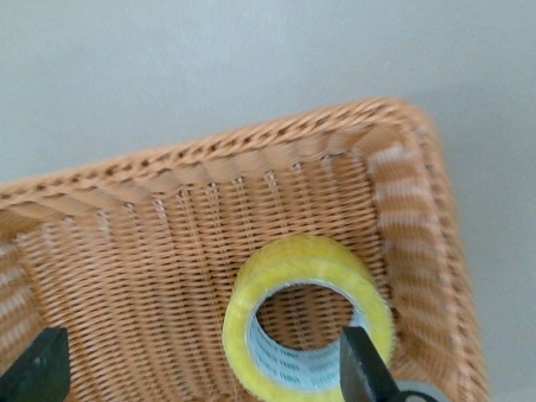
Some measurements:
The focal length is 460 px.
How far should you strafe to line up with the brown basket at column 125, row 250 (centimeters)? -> Left by 7.4 cm.
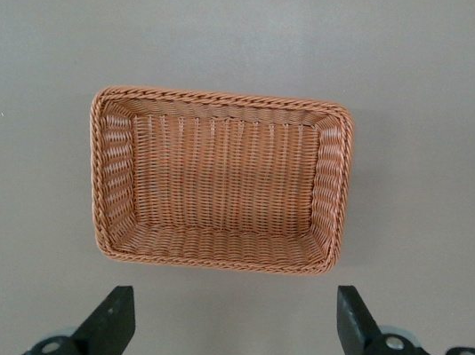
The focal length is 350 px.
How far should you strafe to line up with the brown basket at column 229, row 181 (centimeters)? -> Left by 3.4 cm.
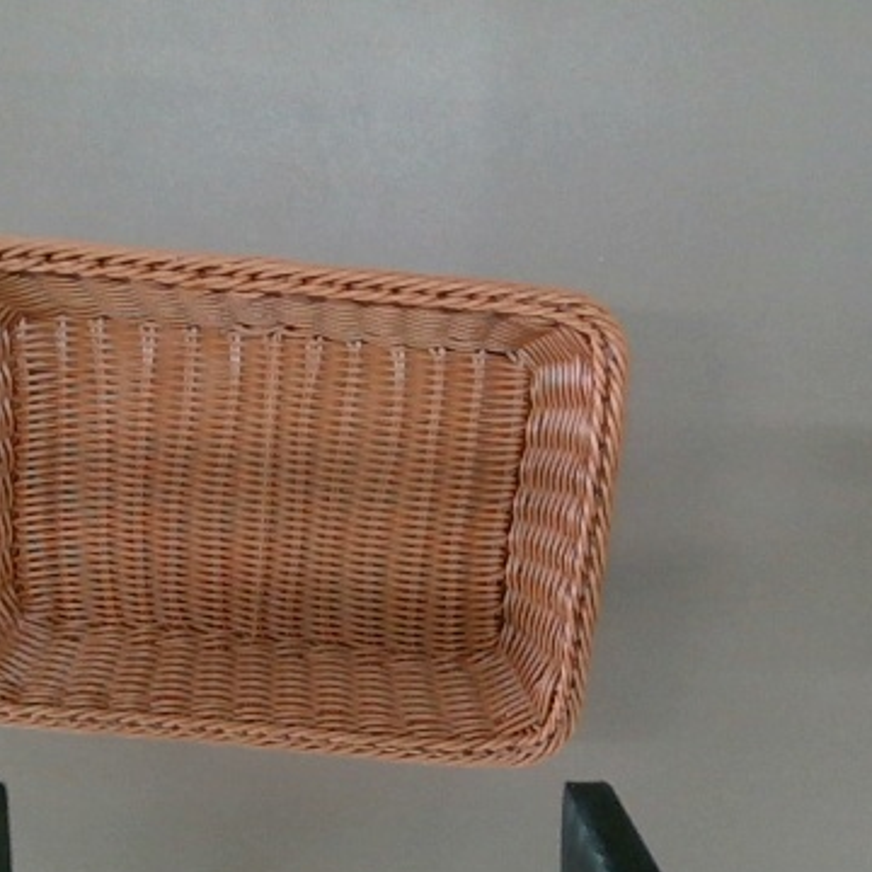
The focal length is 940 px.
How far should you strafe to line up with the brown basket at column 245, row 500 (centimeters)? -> Left by 4.5 cm.
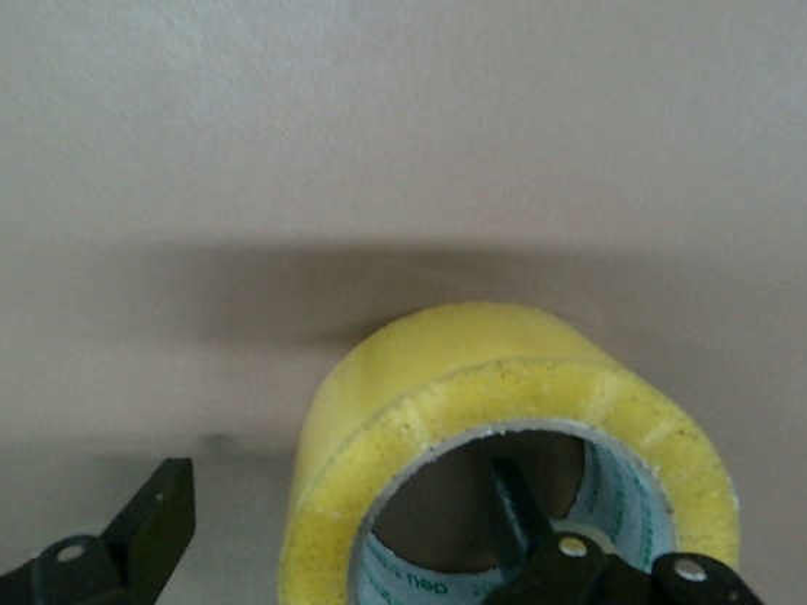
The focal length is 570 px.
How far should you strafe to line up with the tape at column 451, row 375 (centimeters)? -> Right by 2.6 cm.
